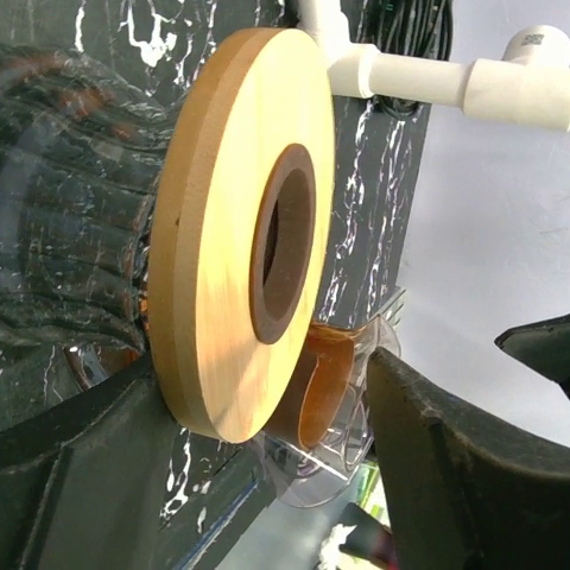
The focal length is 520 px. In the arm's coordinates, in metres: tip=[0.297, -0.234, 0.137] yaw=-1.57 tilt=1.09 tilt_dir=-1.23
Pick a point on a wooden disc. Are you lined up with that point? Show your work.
Wooden disc: pixel (248, 169)
Going straight down, the gripper lands at: (265, 348)
Gap right in the image ≈ -0.004 m
Gap up in the image ≈ 0.055 m
Image right, in the arm's axes = (cos(yaw), sin(yaw)) = (cos(-1.57), sin(-1.57)) = (0.001, -1.000)
Image up, in the arm's axes = (-sin(yaw), cos(yaw)) = (1.000, 0.001)
Move = gap right × image right + gap up × image up = -0.004 × (0.001, -1.000) + 0.055 × (1.000, 0.001) = (0.055, 0.004) m
New position = tip + move = (0.297, -0.234) + (0.055, 0.004) = (0.352, -0.230) m
Length of the move = √(0.055² + 0.004²) = 0.055 m
Lined up (within 0.02 m)? 0.055 ≥ 0.02, so no
